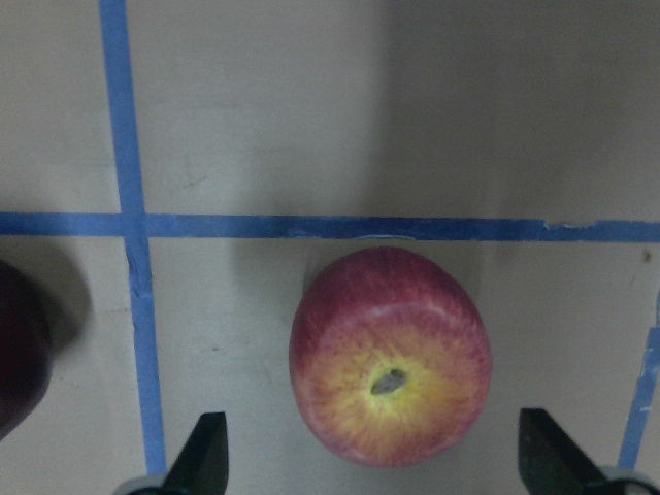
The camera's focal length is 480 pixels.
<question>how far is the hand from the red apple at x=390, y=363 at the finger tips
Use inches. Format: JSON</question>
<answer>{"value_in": 0.8}</answer>
